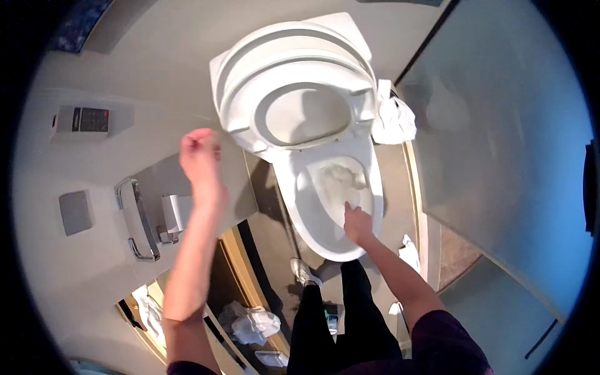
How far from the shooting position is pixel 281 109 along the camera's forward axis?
419 mm

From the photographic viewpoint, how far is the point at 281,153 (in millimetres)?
639

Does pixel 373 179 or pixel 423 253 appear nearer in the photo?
pixel 373 179

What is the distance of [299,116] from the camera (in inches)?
18.52

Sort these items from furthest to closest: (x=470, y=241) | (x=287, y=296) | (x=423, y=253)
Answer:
(x=287, y=296) > (x=423, y=253) > (x=470, y=241)

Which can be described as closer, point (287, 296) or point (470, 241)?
point (470, 241)

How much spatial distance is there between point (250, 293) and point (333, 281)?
63.3 centimetres

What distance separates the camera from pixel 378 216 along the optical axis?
680 mm

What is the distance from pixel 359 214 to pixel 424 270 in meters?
0.91

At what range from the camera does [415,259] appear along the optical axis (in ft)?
3.37

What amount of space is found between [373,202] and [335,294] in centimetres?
88.0

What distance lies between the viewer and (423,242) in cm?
100.2

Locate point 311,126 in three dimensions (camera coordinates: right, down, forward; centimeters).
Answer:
(1.6, -18.4, 54.8)

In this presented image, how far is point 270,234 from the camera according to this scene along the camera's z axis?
116.2 cm

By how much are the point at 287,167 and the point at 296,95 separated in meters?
0.33

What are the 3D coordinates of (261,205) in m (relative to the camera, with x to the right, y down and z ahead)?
(-0.343, 0.133, 1.449)

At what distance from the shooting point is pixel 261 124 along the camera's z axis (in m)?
0.46

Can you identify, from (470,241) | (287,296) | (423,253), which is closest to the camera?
(470,241)

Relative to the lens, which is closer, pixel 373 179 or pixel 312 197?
pixel 373 179

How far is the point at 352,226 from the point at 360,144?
0.935 feet

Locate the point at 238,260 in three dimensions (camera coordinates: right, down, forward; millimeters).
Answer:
(-351, 372, 896)

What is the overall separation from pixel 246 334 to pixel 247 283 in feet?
1.10

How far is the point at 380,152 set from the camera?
107.9cm
